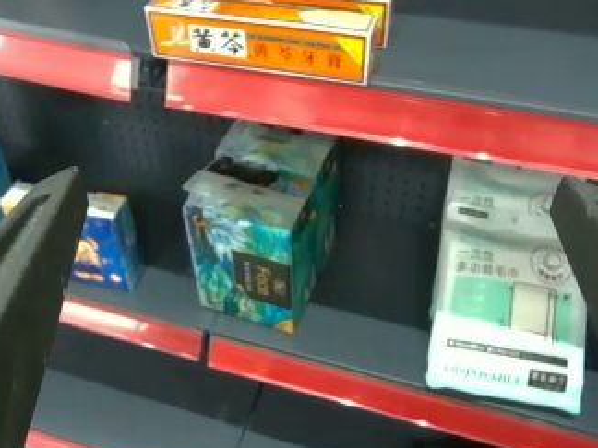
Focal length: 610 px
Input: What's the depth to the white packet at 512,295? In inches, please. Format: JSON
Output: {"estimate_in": 28.6}
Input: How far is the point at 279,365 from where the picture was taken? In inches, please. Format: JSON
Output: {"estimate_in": 29.4}
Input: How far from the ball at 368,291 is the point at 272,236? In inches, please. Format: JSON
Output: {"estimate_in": null}
